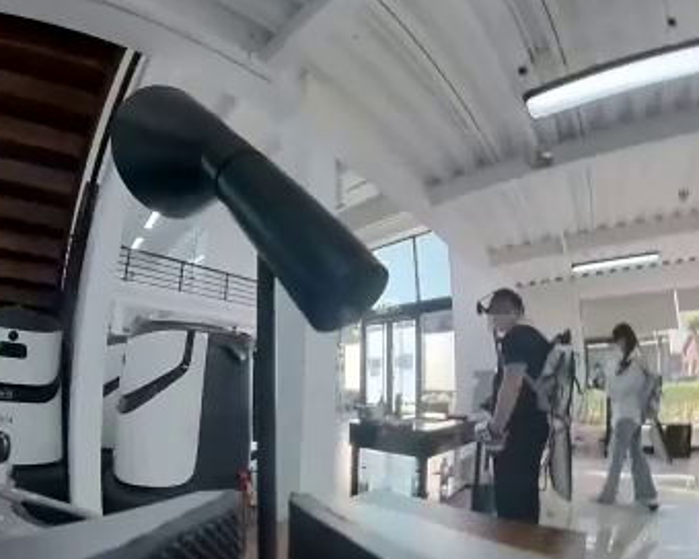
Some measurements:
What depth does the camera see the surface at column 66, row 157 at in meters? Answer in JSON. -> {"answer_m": 1.43}
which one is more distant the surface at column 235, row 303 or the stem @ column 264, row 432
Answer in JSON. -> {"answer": "surface at column 235, row 303"}
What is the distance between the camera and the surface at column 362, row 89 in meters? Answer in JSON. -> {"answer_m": 2.04}
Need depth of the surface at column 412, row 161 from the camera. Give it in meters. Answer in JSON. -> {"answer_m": 2.77}
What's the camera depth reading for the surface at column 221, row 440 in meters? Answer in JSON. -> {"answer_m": 1.31}
